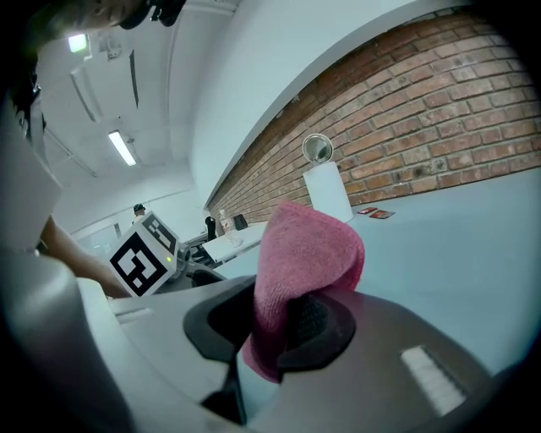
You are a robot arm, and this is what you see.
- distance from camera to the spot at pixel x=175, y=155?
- 301 centimetres.
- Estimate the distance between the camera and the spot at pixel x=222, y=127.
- 108 centimetres.
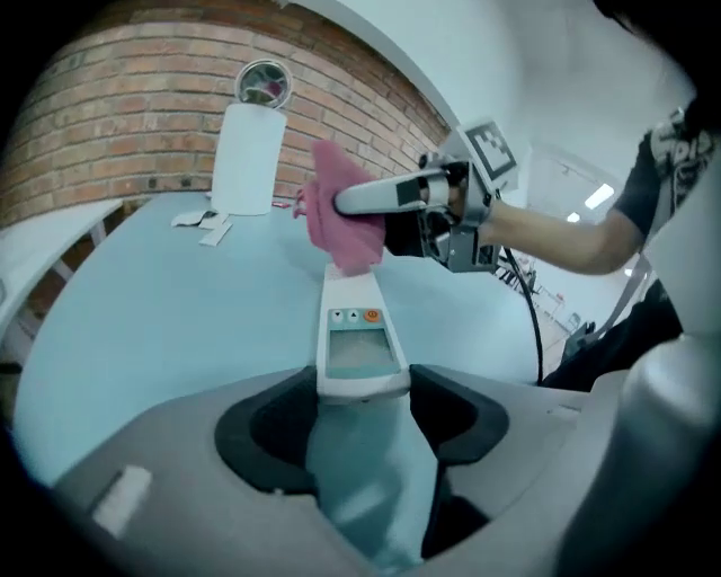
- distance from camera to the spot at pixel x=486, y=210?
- 12 centimetres.
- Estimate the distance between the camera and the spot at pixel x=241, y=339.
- 10 centimetres.
